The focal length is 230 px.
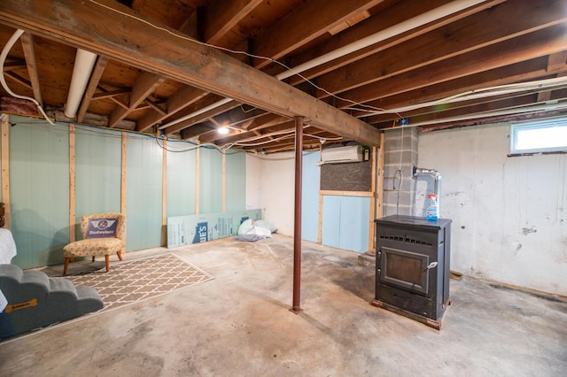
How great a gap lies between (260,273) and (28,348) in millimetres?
2185

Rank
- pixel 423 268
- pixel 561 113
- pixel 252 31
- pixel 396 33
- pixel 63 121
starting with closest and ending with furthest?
1. pixel 396 33
2. pixel 252 31
3. pixel 423 268
4. pixel 561 113
5. pixel 63 121

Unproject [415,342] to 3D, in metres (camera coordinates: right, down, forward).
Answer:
(1.07, 1.24, 1.86)

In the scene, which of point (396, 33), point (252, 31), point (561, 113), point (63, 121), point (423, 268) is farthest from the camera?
point (63, 121)

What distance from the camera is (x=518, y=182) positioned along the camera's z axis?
289 cm

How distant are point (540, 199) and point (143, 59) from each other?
4261 millimetres

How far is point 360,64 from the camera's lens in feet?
7.16

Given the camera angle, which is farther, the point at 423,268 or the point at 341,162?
the point at 341,162

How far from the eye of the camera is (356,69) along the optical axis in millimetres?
2211

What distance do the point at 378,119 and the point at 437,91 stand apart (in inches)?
38.0

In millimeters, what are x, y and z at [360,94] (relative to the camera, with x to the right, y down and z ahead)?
(869, -1070, 2621)

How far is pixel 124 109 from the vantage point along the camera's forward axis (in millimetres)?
3148

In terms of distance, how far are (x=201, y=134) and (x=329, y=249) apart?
134 inches

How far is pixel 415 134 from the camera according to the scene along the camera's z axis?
141 inches

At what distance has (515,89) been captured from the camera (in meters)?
2.04

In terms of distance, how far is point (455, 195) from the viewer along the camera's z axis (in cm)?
333

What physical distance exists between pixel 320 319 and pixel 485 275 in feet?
8.43

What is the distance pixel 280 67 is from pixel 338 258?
316 centimetres

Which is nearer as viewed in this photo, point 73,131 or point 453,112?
point 453,112

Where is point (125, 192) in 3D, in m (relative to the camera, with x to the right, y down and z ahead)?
(-2.81, 0.07, 4.11)

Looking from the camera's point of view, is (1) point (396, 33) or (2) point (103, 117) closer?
(1) point (396, 33)

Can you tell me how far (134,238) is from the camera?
420cm

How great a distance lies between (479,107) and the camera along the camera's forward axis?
2.76 meters
